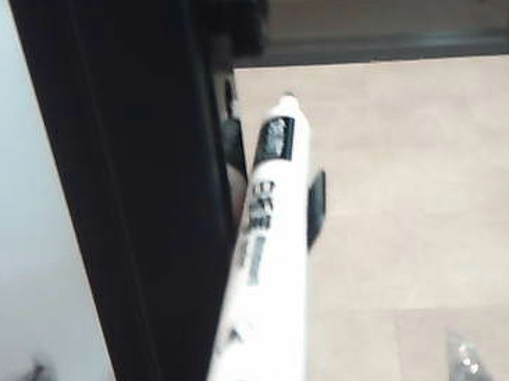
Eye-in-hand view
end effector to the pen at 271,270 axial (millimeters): 23
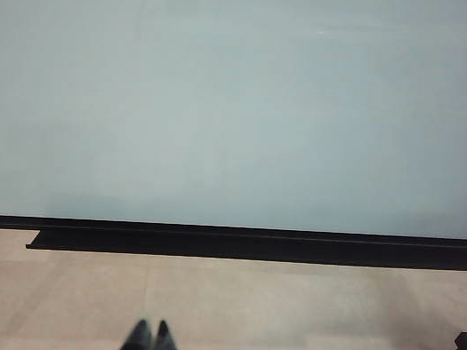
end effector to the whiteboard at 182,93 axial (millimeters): 409
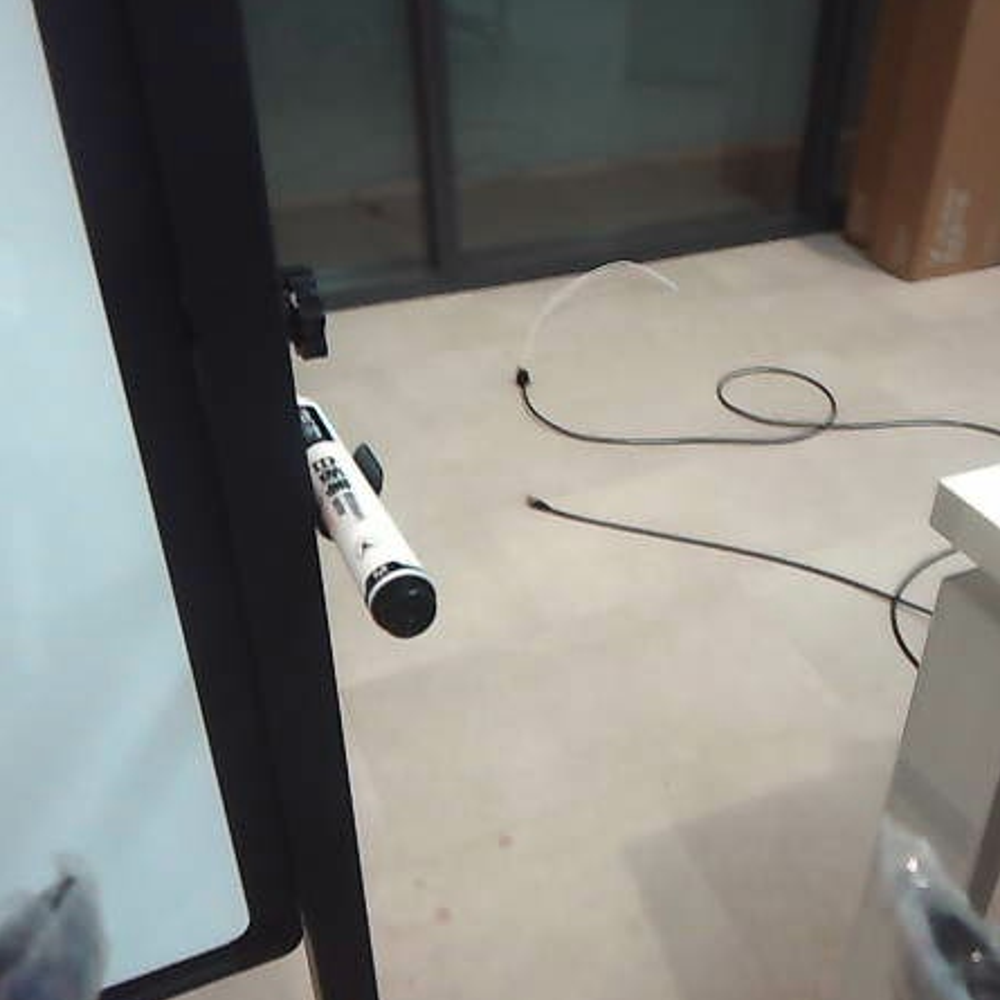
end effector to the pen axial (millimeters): 132
